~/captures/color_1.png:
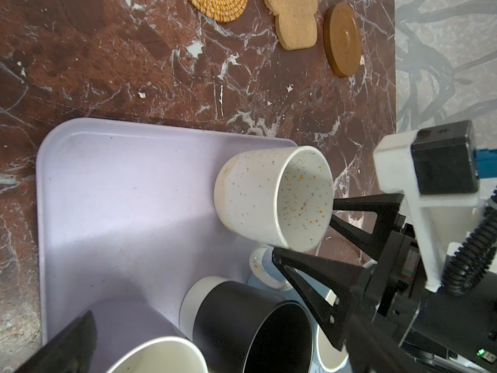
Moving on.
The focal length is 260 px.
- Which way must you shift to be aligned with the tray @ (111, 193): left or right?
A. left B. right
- A. left
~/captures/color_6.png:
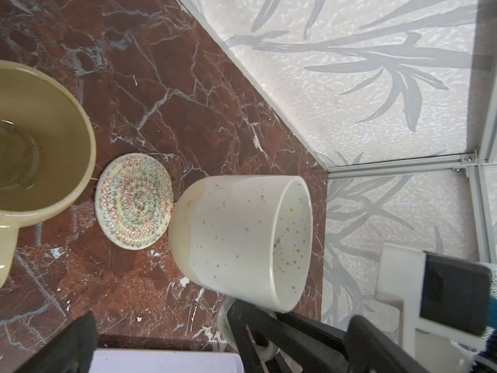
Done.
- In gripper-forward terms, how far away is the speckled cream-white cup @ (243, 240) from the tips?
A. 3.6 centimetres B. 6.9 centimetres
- B. 6.9 centimetres
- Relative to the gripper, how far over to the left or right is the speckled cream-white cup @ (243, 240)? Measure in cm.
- right 1.6 centimetres
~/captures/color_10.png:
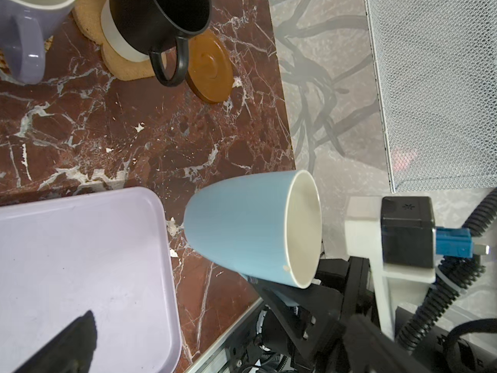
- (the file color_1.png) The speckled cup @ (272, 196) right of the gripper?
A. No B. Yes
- B. Yes
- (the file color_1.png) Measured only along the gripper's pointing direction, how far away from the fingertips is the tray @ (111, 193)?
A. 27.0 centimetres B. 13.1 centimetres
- B. 13.1 centimetres
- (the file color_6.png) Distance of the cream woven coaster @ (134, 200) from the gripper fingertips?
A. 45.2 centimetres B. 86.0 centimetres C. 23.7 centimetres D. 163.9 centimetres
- C. 23.7 centimetres
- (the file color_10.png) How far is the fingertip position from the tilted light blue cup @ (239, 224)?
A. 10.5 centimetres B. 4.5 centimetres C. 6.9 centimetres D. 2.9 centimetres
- A. 10.5 centimetres
